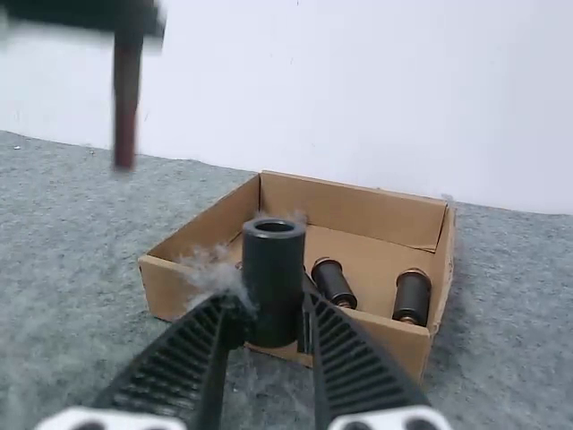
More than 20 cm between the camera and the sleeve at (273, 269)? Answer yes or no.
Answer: No
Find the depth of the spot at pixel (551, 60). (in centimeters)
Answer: 33.5 cm
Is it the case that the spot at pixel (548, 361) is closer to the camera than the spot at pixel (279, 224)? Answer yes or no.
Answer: No
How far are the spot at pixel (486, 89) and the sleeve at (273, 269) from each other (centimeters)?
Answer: 32.9 cm
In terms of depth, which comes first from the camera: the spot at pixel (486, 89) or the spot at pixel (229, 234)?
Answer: The spot at pixel (229, 234)
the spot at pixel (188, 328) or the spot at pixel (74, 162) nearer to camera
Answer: The spot at pixel (188, 328)
